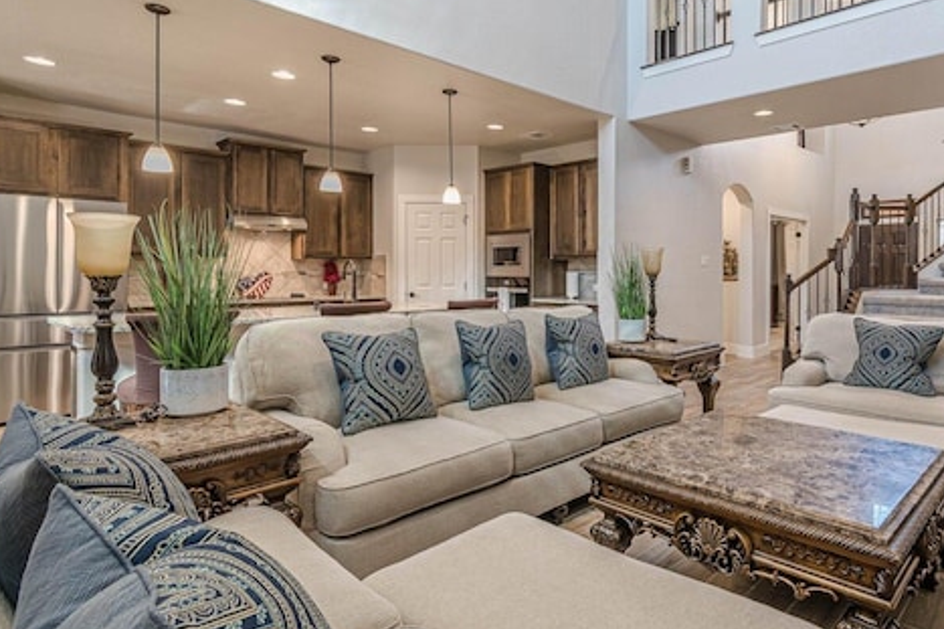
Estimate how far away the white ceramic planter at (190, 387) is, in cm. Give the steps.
Edge pixels: (160, 390), (228, 390)
True span: about 24.0 cm
Span in the image = 228 - 160 = 68 px
Focal length: about 590 px
Depth = focal length * true span / span in the image = 590 * 24.0 / 68 = 208.2 cm
